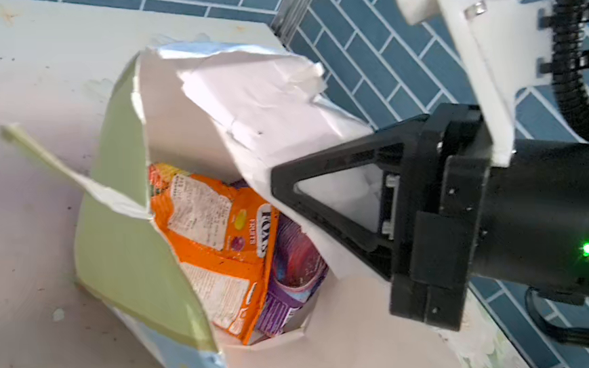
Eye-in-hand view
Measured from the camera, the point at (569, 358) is 680 millimetres away.
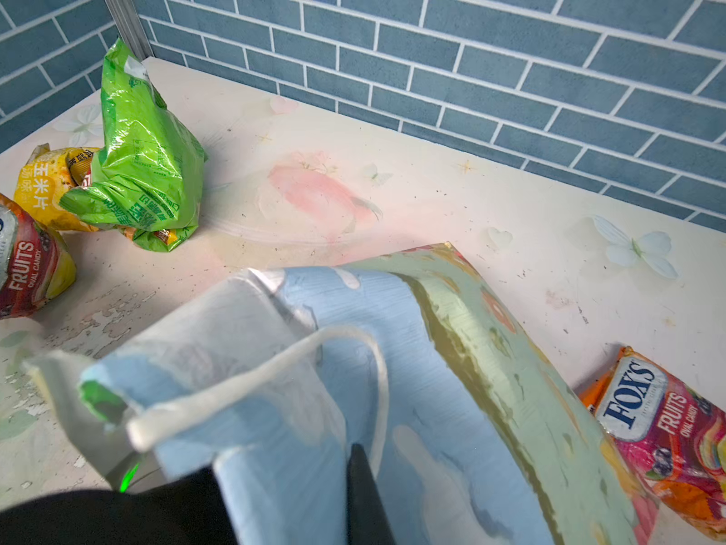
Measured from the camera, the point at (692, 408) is 292 millimetres away.
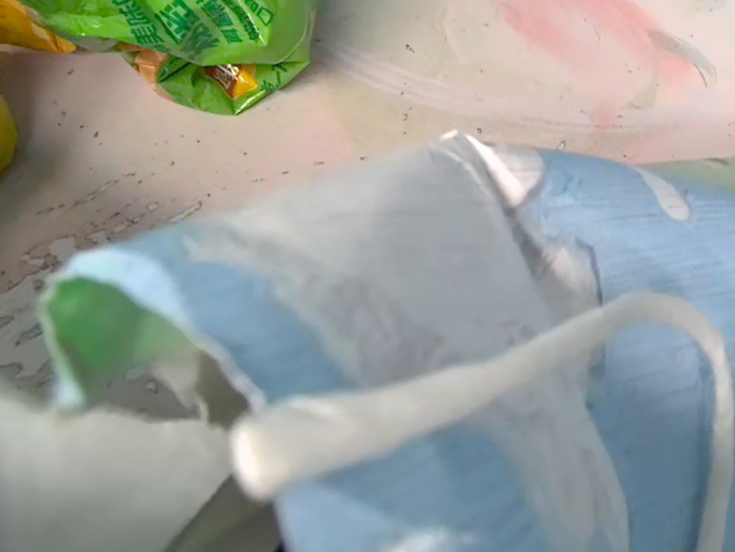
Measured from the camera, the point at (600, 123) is 380 millimetres away.
